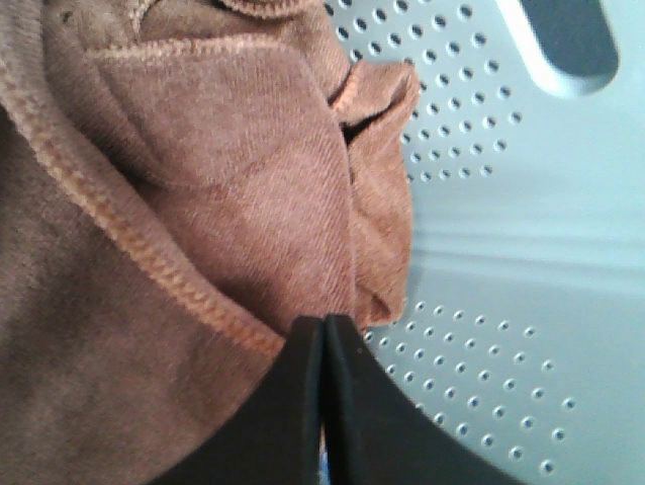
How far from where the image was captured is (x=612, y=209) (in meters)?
0.171

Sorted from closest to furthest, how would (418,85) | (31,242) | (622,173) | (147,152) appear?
(31,242) < (147,152) < (622,173) < (418,85)

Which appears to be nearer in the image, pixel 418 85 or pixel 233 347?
pixel 233 347

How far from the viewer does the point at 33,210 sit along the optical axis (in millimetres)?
119

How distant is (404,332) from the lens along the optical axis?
0.220 metres

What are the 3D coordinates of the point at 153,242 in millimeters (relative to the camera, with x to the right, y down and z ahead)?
(-42, 0, 123)

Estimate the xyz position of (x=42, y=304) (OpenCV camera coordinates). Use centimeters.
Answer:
(-6.7, 1.5, 12.1)

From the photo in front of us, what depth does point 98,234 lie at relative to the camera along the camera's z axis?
130 mm

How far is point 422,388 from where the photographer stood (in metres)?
0.200

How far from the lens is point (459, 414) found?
18.5 centimetres

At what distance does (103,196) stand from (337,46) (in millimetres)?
101

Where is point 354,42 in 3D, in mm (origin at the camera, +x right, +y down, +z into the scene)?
(12, -76, 186)

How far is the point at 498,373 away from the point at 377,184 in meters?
0.081

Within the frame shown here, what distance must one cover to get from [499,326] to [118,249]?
139mm

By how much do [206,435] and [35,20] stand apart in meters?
0.120

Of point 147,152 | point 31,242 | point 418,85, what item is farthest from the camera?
point 418,85

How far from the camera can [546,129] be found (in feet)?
0.557

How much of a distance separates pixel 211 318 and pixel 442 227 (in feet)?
0.430

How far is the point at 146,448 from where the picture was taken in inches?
5.71

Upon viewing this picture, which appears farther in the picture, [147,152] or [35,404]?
[147,152]

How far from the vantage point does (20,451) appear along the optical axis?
0.389 feet

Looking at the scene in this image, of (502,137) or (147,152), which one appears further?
(502,137)

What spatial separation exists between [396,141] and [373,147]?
18 millimetres
